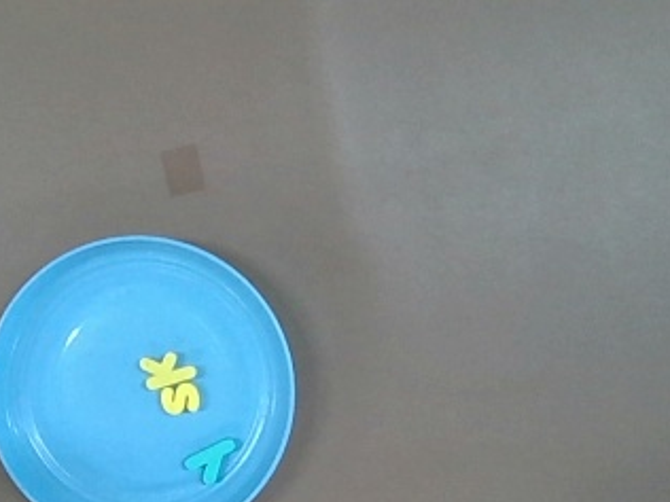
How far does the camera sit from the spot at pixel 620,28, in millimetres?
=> about 561 mm
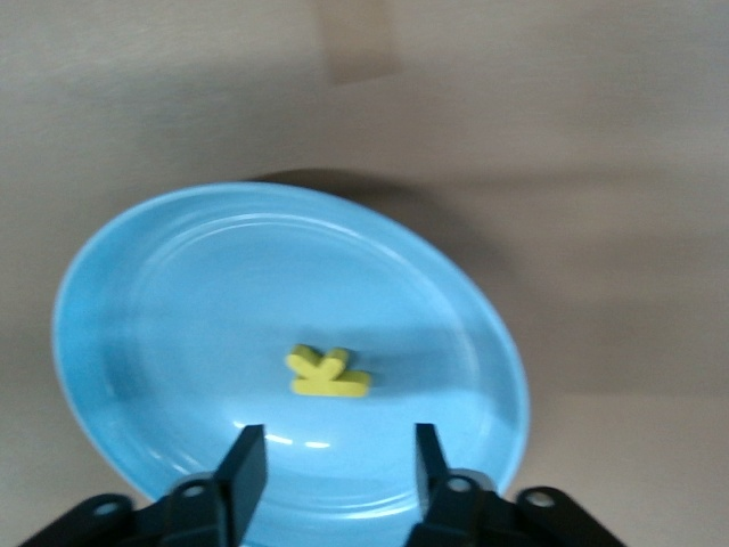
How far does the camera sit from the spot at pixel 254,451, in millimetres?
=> about 143 mm
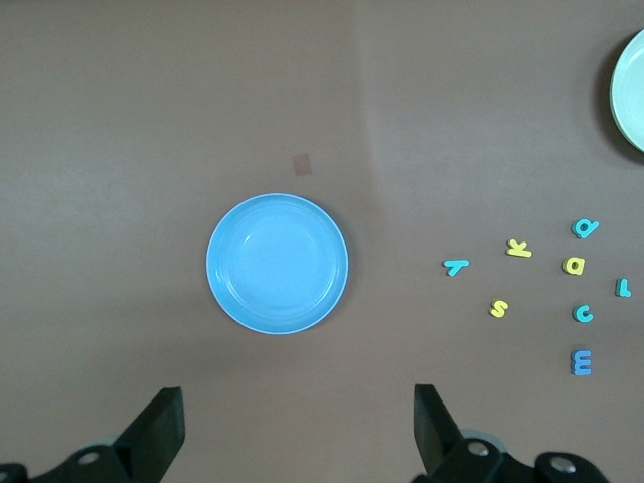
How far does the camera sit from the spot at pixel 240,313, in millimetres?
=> about 559 mm
